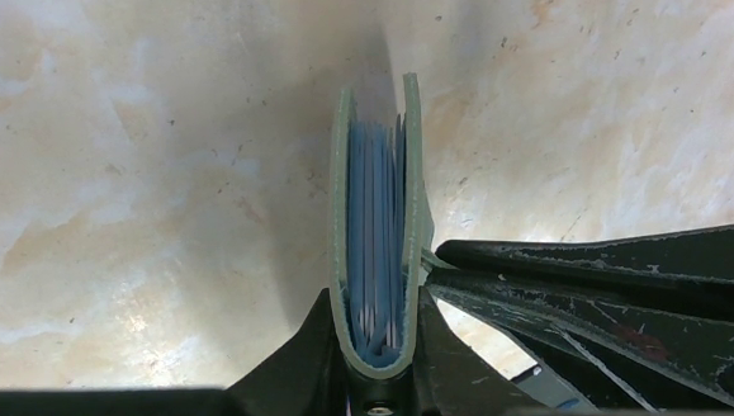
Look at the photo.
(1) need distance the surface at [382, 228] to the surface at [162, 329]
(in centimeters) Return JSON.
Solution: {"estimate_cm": 8.5}
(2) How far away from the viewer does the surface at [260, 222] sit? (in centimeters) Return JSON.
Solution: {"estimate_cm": 15.7}
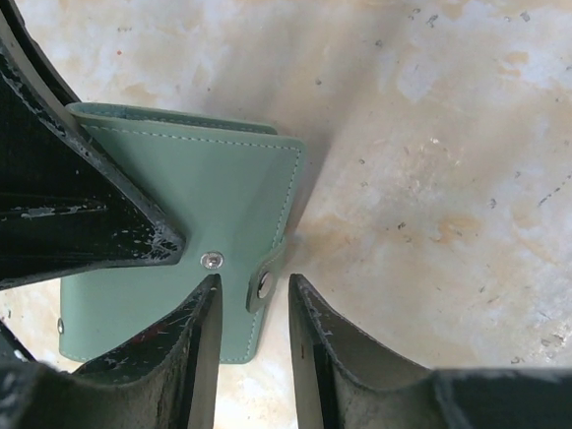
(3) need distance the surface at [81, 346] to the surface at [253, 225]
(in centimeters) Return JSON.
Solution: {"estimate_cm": 8.2}
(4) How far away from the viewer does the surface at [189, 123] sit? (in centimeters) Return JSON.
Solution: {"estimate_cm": 14.2}
